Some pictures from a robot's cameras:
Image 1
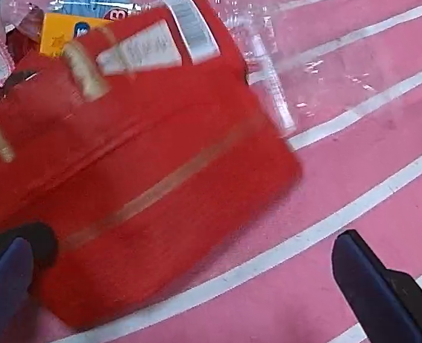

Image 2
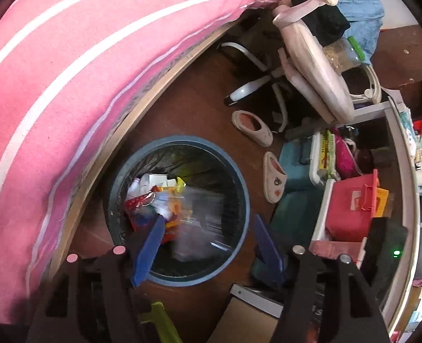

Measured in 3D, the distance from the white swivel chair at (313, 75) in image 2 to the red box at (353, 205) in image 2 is 467 millimetres.
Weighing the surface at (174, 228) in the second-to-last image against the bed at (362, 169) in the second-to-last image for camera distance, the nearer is the surface at (174, 228) in the second-to-last image.
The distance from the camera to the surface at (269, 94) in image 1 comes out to 281 millimetres.
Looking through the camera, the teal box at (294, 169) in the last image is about 784 millimetres away.
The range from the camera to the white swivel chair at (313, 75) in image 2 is 391 millimetres.
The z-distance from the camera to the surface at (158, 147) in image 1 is 190 millimetres.
